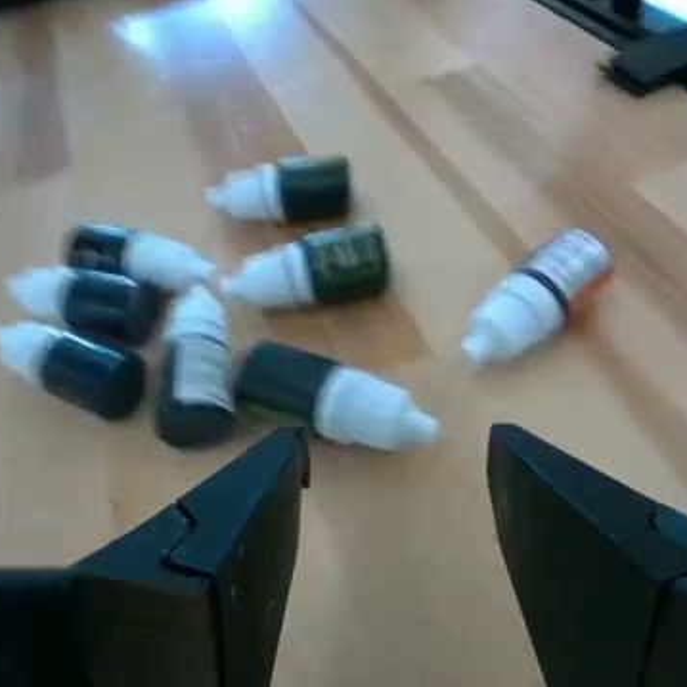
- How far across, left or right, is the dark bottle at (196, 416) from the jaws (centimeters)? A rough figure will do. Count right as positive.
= -4
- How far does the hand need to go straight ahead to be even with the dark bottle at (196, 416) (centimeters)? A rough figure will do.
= 3
